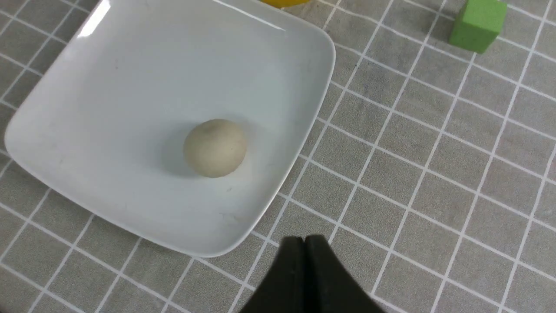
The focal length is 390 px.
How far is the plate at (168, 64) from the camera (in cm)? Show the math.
Real size ≈ 23.7 cm
Opposite edges: (66, 47), (292, 165)
Size in the image = √((292 − 66)² + (165 − 47)²) = 255 px
Depth = focal length × real size ÷ size in the image = 390 × 23.7 ÷ 255 = 36.2 cm
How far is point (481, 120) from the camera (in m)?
0.37
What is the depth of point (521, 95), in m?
0.37
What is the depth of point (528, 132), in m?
0.36
